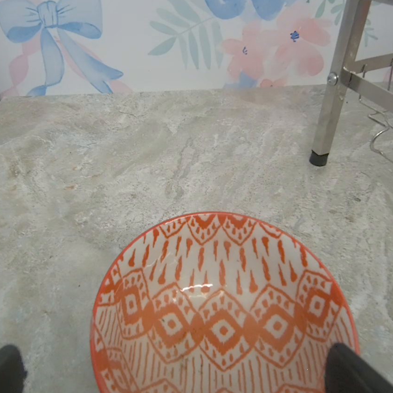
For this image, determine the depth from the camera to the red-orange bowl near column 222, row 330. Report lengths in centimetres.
18.8 centimetres
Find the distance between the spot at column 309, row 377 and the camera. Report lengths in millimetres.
161 millimetres
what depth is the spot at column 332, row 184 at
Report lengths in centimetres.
29.1 centimetres
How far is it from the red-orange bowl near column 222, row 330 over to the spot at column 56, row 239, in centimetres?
14.5 centimetres
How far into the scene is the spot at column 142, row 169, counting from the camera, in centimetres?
30.6 centimetres
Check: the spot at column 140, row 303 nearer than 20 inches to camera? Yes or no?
yes
